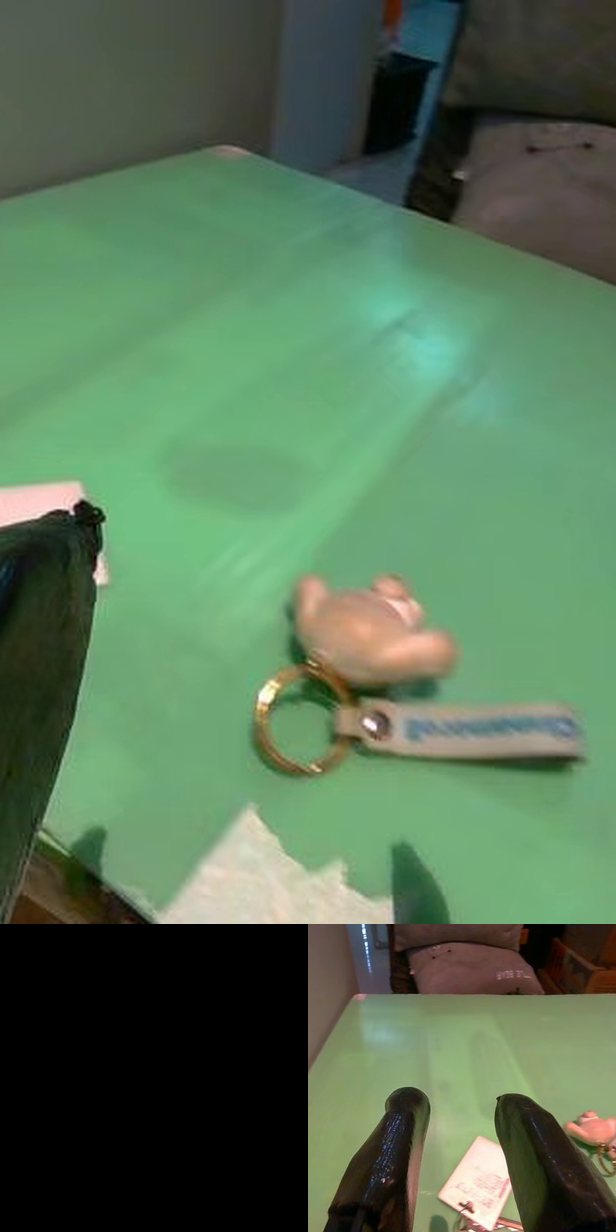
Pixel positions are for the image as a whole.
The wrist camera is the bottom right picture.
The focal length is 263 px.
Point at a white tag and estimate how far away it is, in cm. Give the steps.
Position in the image: (480, 1181)
Edge pixels: (458, 1164), (507, 1198)
Span in the image = sqrt((507 - 458)^2 + (1198 - 1164)^2) = 60 px
True span ≈ 5.4 cm
Depth = focal length * true span / span in the image = 263 * 5.4 / 60 = 23.7 cm
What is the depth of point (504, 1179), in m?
0.253
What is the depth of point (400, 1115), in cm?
7.7
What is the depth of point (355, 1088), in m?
0.352
